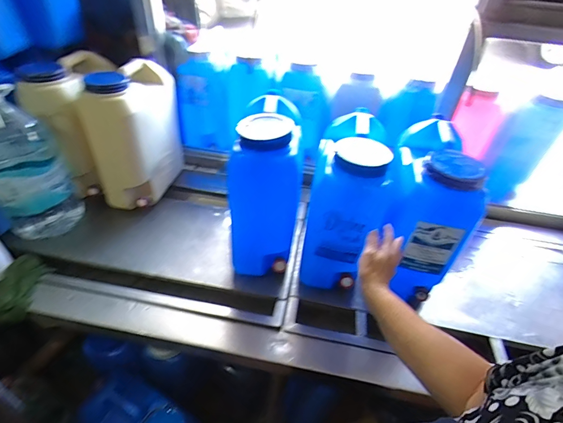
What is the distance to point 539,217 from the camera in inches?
51.89

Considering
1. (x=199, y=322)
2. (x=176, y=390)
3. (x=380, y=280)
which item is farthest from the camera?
(x=176, y=390)

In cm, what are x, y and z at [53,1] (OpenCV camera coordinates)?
(-69.4, -63.8, 101.6)

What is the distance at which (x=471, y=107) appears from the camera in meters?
1.236

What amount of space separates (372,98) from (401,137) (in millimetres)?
360

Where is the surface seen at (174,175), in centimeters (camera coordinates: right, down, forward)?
(-41.3, -13.8, 128.8)

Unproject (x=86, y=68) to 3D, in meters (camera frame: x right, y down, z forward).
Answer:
(-0.650, -0.475, 1.111)

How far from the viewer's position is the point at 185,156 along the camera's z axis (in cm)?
140.1

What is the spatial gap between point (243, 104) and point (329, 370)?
1.009 m

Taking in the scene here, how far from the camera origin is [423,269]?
823mm

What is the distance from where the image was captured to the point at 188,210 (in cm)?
120.3

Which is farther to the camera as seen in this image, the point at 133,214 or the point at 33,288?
the point at 133,214

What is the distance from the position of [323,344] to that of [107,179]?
84.0 cm

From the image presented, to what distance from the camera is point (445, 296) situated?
0.999 m

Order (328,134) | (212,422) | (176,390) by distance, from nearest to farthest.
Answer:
(328,134) < (176,390) < (212,422)

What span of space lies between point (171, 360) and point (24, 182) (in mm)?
665

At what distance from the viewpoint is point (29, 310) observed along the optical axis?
0.852m

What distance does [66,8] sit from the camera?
106.5cm

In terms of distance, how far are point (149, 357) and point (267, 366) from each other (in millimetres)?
492

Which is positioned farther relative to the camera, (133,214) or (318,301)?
(133,214)

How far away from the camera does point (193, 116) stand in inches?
53.76

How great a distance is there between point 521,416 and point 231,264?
0.817m
